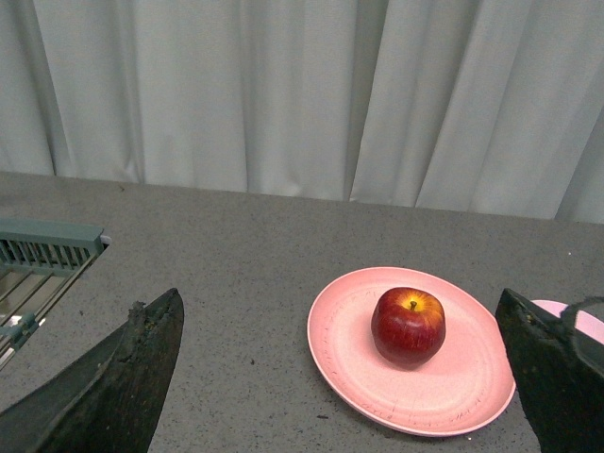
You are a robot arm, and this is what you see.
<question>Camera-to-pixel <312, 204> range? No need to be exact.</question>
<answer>around 720 mm</answer>
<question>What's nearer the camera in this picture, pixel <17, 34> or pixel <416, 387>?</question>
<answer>pixel <416, 387></answer>
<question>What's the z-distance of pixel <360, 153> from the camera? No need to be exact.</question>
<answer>around 679 mm</answer>
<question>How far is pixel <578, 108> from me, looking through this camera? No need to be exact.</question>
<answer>around 599 mm</answer>
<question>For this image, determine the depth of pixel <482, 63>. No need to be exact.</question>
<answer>around 571 mm</answer>
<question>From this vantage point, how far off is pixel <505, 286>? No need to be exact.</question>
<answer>around 545 mm</answer>
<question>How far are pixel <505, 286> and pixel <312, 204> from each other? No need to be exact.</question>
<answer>around 352 mm</answer>
